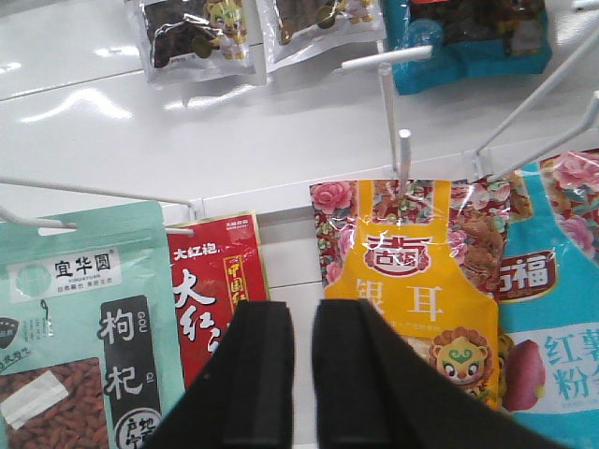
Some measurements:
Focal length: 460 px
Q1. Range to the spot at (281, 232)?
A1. 552 millimetres

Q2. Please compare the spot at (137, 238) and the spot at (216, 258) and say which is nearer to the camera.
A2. the spot at (137, 238)

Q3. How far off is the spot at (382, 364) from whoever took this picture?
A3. 84 millimetres

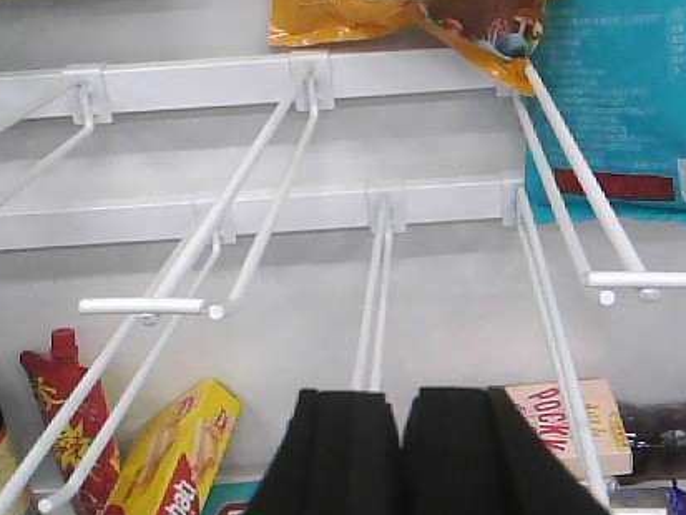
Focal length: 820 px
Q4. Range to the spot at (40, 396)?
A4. 664 millimetres

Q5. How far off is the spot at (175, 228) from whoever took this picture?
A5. 599 millimetres

